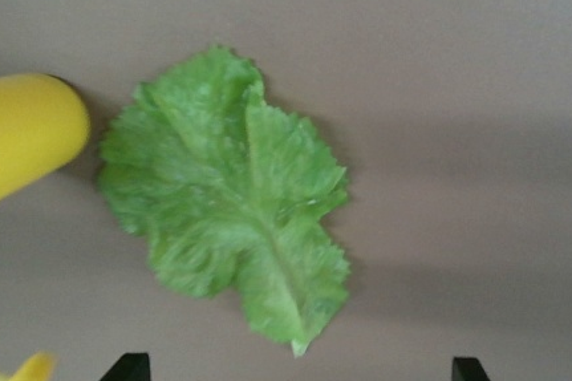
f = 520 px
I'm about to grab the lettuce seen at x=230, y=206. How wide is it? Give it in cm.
10.8 centimetres

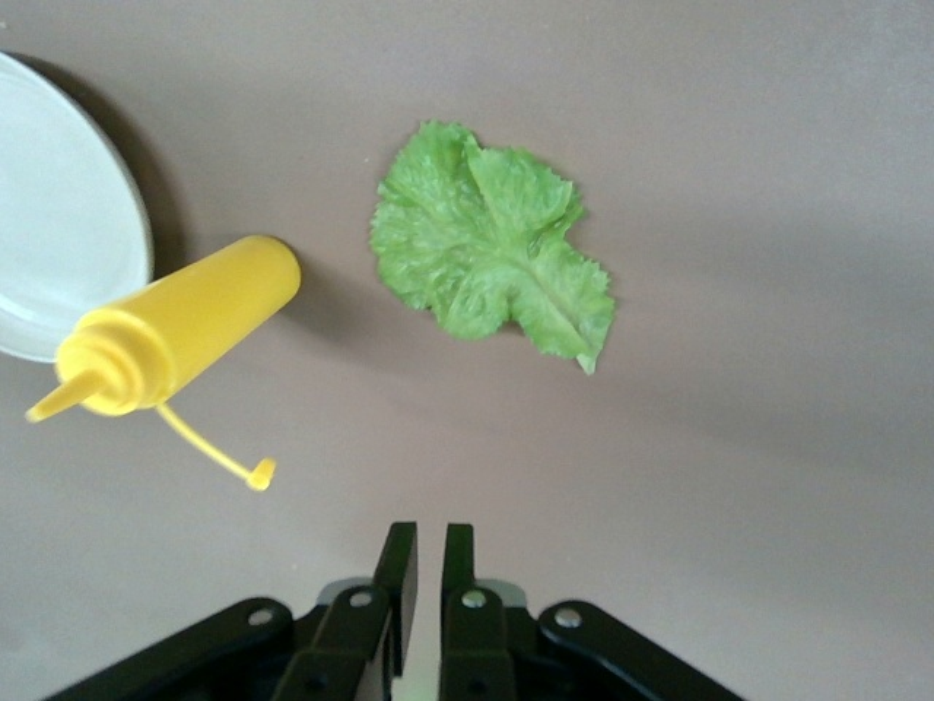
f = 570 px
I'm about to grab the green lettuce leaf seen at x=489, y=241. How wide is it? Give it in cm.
14.1 centimetres

